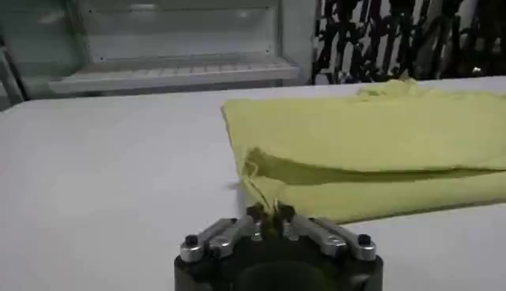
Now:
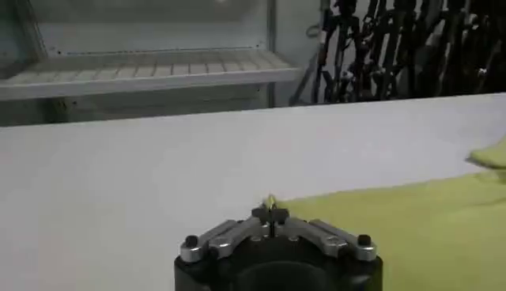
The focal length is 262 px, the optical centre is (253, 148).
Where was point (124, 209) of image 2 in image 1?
[154, 131]
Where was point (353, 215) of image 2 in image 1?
[295, 134]
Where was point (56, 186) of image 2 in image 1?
[113, 123]
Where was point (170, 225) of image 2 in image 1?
[181, 137]
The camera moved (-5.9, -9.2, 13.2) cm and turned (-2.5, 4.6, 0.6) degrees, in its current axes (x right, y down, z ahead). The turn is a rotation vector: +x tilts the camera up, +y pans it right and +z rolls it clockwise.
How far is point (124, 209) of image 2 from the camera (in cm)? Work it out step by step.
Same point in image 1: (154, 131)
Lens distortion: small
Corrected for the turn = (154, 131) rotated by (2.5, -4.6, -0.6) degrees = (128, 120)
Shift in y = 120 - 209 = -89 px
Pixels from centre = 120 - 148 = -28 px
Depth = (focal length * move down - pixels from centre * move ahead) / shift = (262 * (-9.2) - (-28) * 13.2) / (-89) = (-2410.4 - (-369.6)) / (-89) = -2040.8 / (-89) = 22.9 cm
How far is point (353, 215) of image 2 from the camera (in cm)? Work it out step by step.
Same point in image 1: (295, 134)
Lens distortion: small
Corrected for the turn = (295, 134) rotated by (2.5, -4.6, -0.6) degrees = (274, 122)
Shift in y = 122 - 215 = -93 px
Pixels from centre = 122 - 148 = -26 px
Depth = (focal length * move down - pixels from centre * move ahead) / shift = (262 * (-9.2) - (-26) * 13.2) / (-93) = (-2410.4 - (-343.2)) / (-93) = -2067.2 / (-93) = 22.2 cm
